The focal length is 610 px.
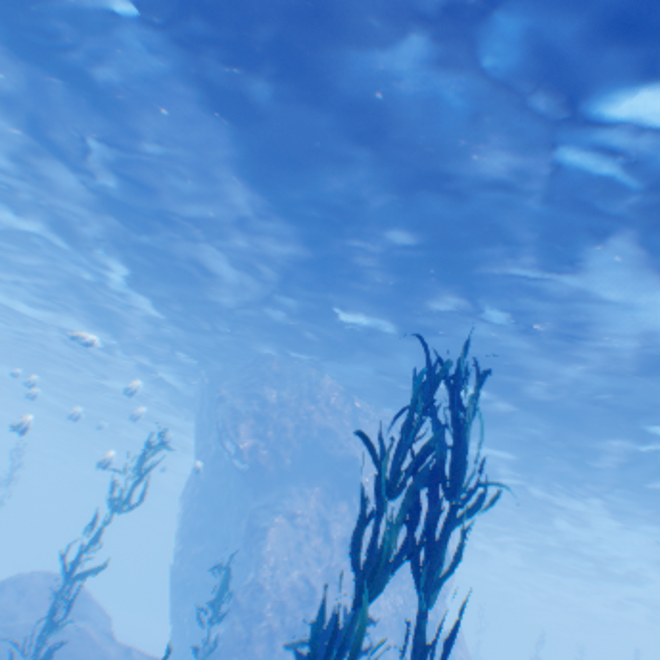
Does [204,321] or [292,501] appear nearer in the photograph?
[292,501]

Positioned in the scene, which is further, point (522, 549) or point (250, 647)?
point (522, 549)

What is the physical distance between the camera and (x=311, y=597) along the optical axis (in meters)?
18.5

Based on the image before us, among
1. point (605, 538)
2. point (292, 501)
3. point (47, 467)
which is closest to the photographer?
point (292, 501)

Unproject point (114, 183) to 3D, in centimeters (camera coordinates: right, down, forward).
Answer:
(-506, -350, 1585)

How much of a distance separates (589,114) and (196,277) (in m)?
12.7

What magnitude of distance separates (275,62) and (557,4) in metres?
4.70

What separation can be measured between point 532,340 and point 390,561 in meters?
11.5

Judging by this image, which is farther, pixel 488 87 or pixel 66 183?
pixel 66 183

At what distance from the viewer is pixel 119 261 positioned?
65.0ft

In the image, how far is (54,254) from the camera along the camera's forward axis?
2092cm

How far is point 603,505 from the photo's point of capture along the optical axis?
26158mm

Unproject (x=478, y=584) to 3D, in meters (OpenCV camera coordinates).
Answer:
(16.45, 27.94, 64.52)

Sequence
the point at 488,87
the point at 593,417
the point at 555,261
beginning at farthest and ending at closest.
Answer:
the point at 593,417 > the point at 555,261 > the point at 488,87

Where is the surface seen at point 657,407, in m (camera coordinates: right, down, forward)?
(9.46, 2.24, 16.53)

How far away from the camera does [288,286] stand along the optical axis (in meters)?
17.6

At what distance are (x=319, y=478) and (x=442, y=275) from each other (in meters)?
9.99

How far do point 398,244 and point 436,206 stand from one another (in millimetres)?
1813

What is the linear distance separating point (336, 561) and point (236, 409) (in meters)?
6.05

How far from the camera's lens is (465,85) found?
9.60m

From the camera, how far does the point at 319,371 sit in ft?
74.1

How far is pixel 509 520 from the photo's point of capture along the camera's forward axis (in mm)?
34221

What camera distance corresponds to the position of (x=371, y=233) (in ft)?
45.7
